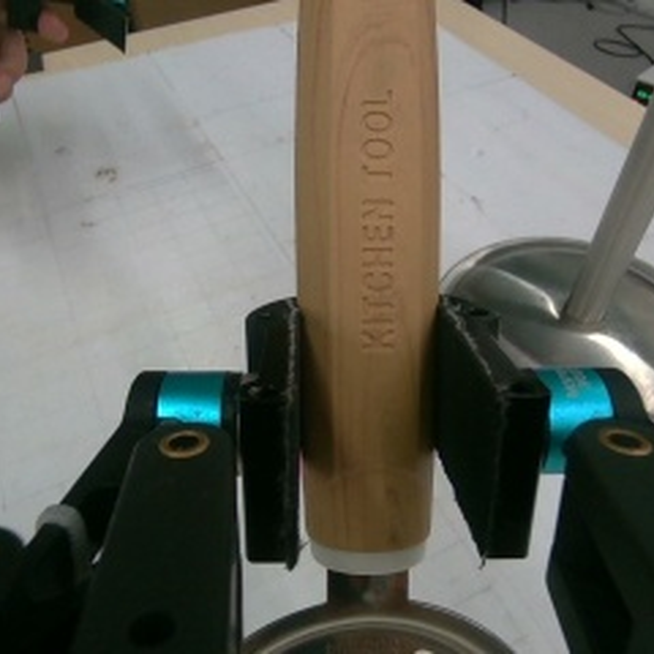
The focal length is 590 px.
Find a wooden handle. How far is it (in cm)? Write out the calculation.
Location: (366, 50)
Opposite edges: (298, 287), (437, 287)
Size in pixels = 437 - 298 = 139 px
Actual size: about 2.2 cm
Depth = focal length * actual size / size in pixels = 590 * 2.2 / 139 = 9.3 cm
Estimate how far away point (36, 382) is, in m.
0.297
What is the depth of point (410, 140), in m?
0.089
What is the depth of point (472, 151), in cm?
41.6
